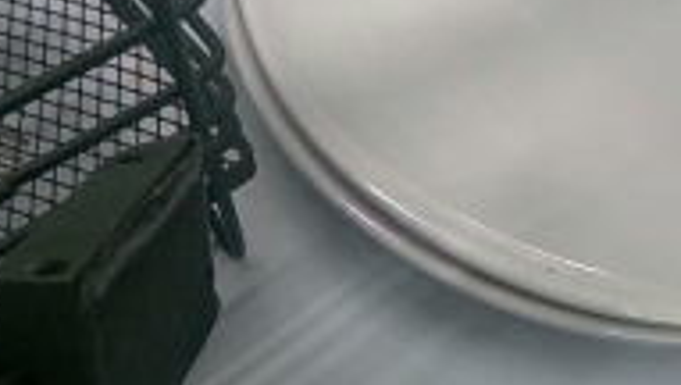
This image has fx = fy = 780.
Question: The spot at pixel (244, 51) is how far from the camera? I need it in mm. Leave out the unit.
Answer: 181

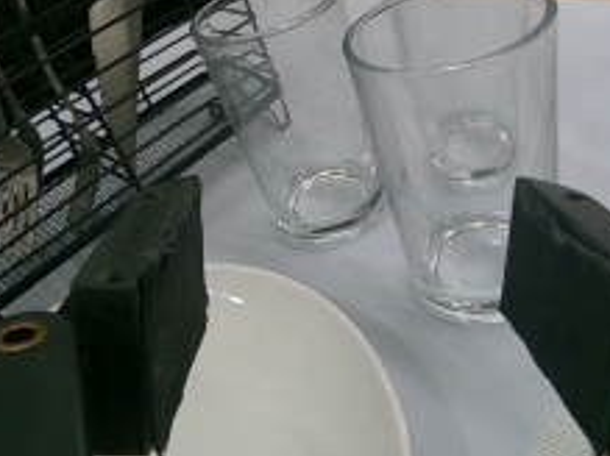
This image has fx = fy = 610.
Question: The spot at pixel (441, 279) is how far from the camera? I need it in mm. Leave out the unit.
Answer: 219

